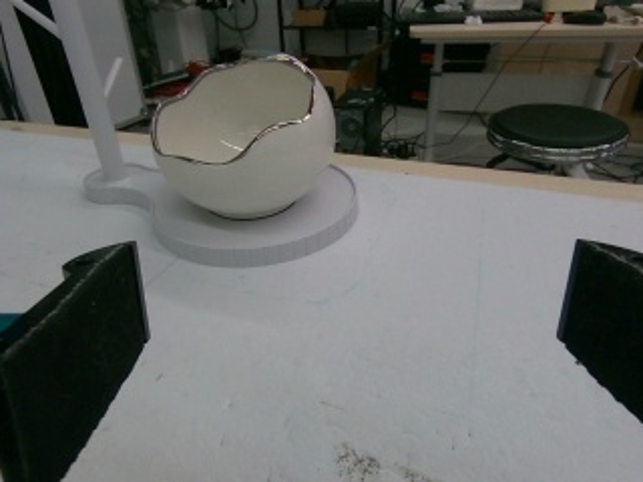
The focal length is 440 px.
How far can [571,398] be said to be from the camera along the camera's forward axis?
20.4 cm

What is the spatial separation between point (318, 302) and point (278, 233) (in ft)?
0.21

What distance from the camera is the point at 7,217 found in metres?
0.36

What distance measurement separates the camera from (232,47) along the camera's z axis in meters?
3.12

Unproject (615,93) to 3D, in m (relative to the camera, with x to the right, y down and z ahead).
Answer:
(1.387, -0.698, 2.100)

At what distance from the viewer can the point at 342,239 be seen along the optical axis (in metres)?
0.32

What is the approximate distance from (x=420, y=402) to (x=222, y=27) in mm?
3339

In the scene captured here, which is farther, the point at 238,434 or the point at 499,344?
the point at 499,344

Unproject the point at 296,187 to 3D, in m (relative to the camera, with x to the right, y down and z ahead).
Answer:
(-0.017, -0.036, 0.297)

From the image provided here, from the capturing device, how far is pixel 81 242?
0.33 metres

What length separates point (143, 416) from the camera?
198 mm

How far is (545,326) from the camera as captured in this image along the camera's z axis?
24.3cm

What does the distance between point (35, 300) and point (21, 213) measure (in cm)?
14.3

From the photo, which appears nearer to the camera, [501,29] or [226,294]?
[226,294]

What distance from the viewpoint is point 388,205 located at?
1.190 ft

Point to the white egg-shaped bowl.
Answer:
[240,137]

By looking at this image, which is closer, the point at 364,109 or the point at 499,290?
the point at 499,290

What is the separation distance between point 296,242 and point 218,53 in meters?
3.25
